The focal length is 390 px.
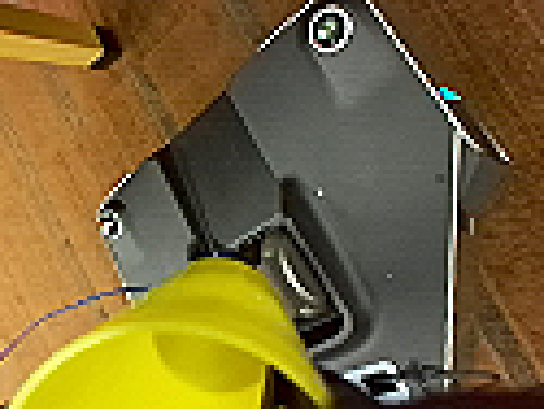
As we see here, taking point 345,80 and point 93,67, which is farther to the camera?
point 93,67

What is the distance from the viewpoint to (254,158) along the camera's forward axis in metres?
0.620

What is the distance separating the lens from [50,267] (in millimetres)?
1333

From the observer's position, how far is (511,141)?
0.691 metres

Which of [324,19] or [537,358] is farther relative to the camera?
[537,358]

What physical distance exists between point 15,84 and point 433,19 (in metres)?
1.218

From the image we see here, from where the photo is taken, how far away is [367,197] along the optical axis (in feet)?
1.697

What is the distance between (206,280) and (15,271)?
5.350ft

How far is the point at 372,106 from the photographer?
0.501 metres

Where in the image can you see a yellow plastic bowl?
(189, 350)

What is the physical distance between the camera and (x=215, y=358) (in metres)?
0.148

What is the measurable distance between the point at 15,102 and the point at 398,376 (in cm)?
135.0

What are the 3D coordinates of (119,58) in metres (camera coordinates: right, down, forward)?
(-0.400, -0.385, 1.003)

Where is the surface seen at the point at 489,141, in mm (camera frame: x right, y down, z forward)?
(267, -78, 510)

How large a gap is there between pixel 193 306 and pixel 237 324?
0.016 metres

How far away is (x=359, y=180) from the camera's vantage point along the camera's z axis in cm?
51.9

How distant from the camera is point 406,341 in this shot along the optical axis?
1.664 ft

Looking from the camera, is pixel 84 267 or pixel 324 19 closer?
pixel 324 19
